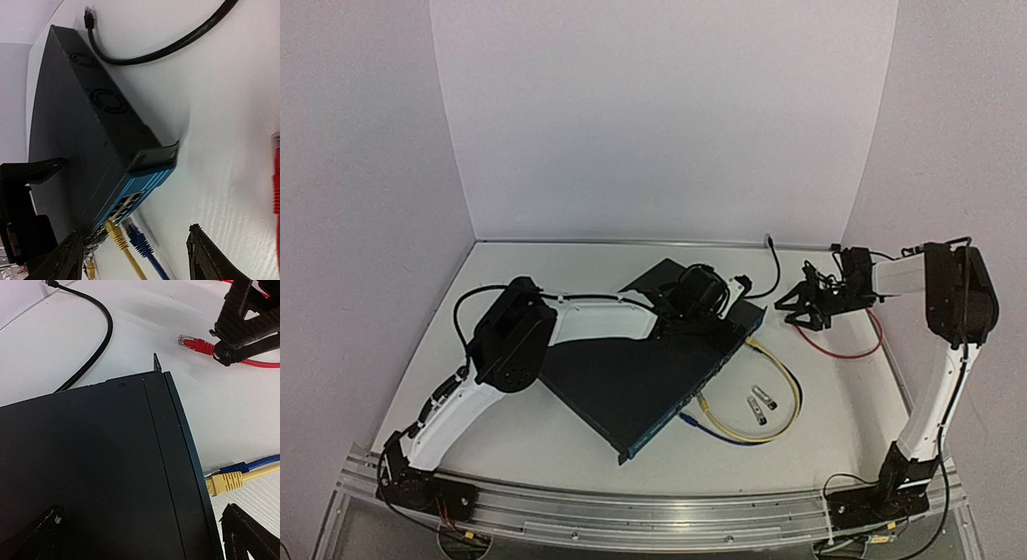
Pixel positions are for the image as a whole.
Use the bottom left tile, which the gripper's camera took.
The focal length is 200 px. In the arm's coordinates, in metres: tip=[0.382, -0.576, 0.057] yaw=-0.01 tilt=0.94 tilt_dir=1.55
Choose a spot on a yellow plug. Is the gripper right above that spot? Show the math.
Yellow plug: at (226, 483)
Where the gripper would land: (143, 519)
Error right in the picture ≈ 0.052 m
Error up in the picture ≈ 0.020 m
Picture right, in the arm's axes = (cos(yaw), sin(yaw)) = (cos(-0.01), sin(-0.01)) = (1.000, -0.010)
Picture up, in the arm's axes = (-sin(yaw), cos(yaw)) = (0.010, 1.000)
Move = error right · picture right + error up · picture up = 0.052 · (1.000, -0.010) + 0.020 · (0.010, 1.000) = (0.052, 0.019) m
New position = tip + move = (0.382, -0.576) + (0.052, 0.019) = (0.434, -0.557) m
Distance to move = √(0.052² + 0.019²) = 0.055 m
Lined up (within 0.02 m)? 0.055 ≥ 0.02, so no
